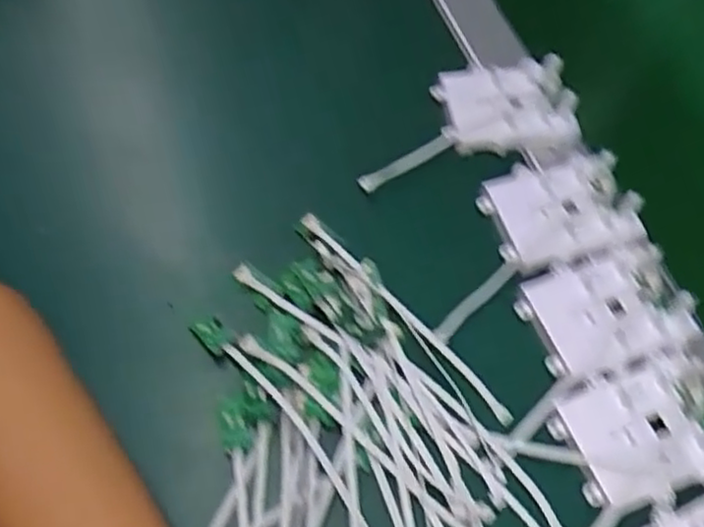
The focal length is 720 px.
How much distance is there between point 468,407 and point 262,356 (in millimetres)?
113

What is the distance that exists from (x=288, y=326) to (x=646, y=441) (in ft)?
0.647

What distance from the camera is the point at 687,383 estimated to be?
1.226 feet

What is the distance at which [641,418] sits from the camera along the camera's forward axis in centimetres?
37.4

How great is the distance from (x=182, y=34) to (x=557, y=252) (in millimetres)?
373

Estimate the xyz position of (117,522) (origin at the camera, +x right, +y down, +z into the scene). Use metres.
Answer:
(-0.096, 0.106, 0.292)

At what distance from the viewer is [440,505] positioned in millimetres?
351

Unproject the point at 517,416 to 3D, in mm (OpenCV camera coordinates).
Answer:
(88, 81, 378)

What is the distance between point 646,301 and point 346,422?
183 millimetres

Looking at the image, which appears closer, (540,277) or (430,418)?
(430,418)

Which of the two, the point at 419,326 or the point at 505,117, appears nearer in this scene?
the point at 419,326

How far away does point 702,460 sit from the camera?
358 millimetres

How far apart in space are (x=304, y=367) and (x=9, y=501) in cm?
15.2

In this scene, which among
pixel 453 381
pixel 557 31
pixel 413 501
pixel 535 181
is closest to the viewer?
pixel 413 501

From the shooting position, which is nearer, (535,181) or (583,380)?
(583,380)

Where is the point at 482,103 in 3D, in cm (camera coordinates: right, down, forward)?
(8.7, -10.7, 48.0)

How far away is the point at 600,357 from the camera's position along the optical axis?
387mm

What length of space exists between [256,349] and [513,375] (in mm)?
140

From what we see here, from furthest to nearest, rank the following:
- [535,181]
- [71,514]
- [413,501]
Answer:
[535,181], [413,501], [71,514]

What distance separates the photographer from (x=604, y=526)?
1.142 ft

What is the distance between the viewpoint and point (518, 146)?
0.467 m

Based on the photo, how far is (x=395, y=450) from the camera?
0.363 m

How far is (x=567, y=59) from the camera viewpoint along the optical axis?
0.999 metres
